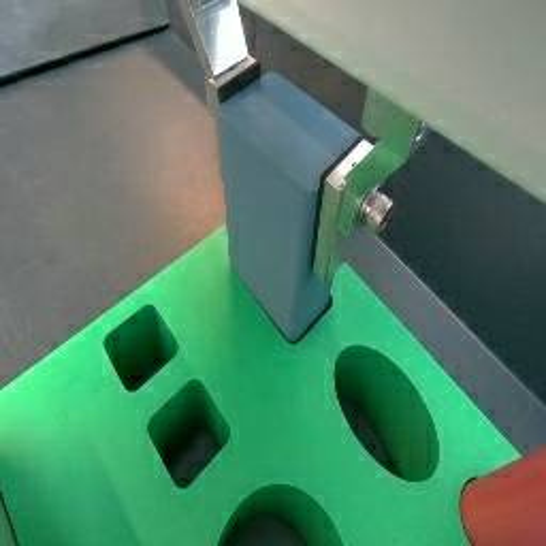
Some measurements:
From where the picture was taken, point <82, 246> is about 23.6 cm away.
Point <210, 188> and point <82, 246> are 10.2 cm apart.
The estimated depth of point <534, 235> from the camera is 20.2 cm.
